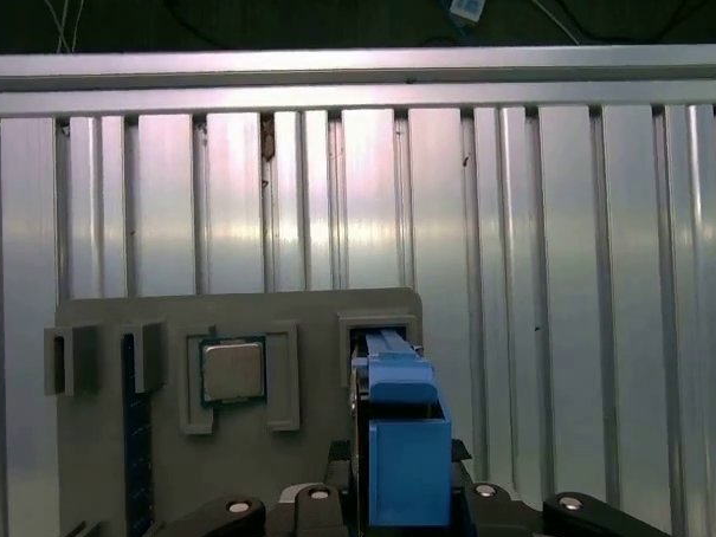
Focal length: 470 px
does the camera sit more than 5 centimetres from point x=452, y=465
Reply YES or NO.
YES
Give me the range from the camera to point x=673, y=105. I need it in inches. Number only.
11.3
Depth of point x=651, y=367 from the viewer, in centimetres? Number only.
28.1
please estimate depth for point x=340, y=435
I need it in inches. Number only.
10.3
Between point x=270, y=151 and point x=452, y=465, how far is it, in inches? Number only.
8.5
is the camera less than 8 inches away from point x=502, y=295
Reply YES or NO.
NO
